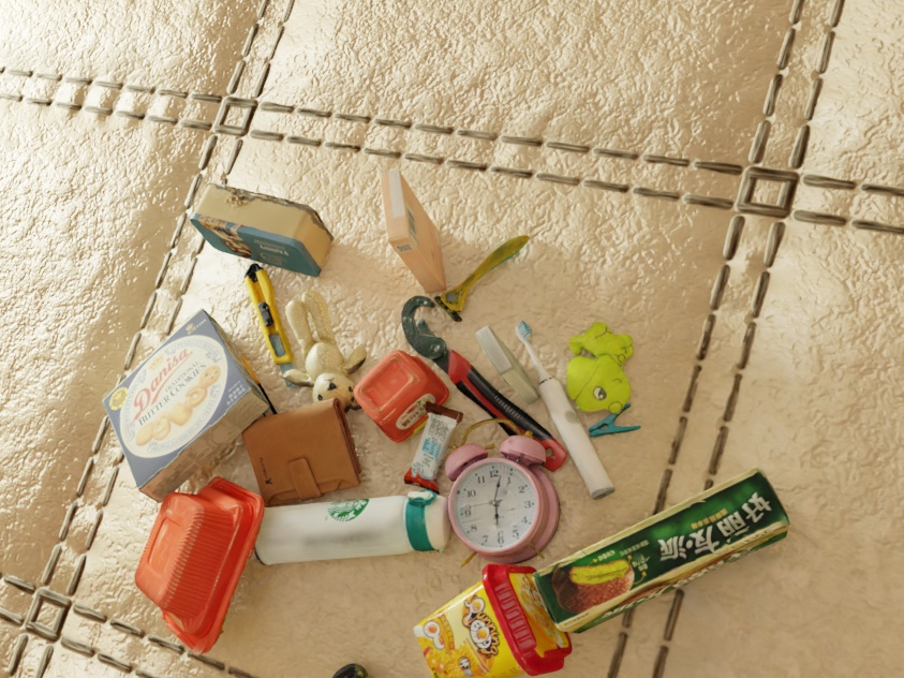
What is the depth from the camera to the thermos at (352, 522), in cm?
110.2
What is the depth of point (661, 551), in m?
0.931
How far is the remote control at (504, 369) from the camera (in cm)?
105.6
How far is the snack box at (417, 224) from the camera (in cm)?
112.5
